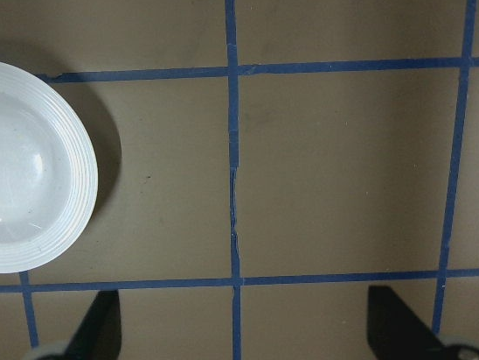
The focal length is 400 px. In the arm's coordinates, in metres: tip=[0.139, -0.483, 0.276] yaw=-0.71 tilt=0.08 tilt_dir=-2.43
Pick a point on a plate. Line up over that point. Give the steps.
Plate: pixel (3, 163)
Spot straight below the gripper: (225, 159)
Gap right in the image: about -0.236 m
Gap up in the image: about 0.002 m
Image right, in the arm's axes = (cos(yaw), sin(yaw)) = (cos(-0.71), sin(-0.71)) = (0.758, -0.652)
Image up, in the arm's axes = (-sin(yaw), cos(yaw)) = (0.652, 0.758)
Move = gap right * image right + gap up * image up = -0.236 * (0.758, -0.652) + 0.002 * (0.652, 0.758) = (-0.178, 0.155) m
Goal = tip + move = (0.139, -0.483) + (-0.178, 0.155) = (-0.039, -0.328) m
Length of the move = sqrt((-0.178)^2 + 0.155^2) = 0.236 m
Lined up before moving (within 0.02 m)? 0.236 >= 0.02, so no
